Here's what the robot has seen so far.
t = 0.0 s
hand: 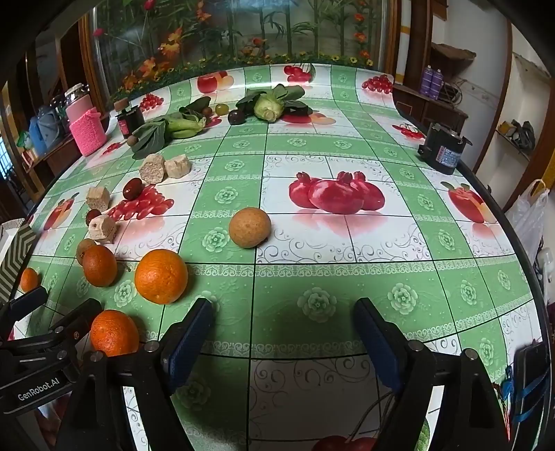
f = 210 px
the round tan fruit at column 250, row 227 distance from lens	0.13 meters.
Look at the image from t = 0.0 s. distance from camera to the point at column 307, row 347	0.11 meters.
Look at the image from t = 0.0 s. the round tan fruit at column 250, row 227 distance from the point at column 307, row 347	0.08 meters.
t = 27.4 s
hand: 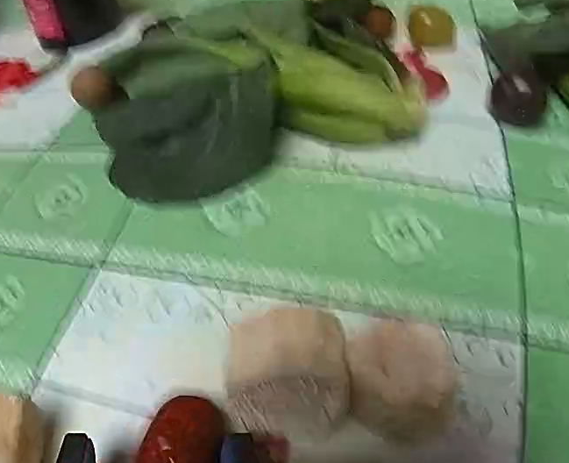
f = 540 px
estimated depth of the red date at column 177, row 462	0.11 meters.
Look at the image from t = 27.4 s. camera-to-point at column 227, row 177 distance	0.19 meters.
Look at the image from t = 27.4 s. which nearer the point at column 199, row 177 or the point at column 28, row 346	The point at column 28, row 346.
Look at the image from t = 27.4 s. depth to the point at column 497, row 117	0.22 meters.
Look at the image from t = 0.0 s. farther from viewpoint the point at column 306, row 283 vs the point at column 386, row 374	The point at column 306, row 283.
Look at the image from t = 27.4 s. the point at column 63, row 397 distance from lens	0.14 meters.
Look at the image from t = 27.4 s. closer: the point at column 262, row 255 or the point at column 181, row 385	The point at column 181, row 385.
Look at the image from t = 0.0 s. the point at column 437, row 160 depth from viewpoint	0.21 meters.
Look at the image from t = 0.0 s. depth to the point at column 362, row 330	0.10 meters.
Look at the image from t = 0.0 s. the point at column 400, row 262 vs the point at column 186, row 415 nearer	The point at column 186, row 415.
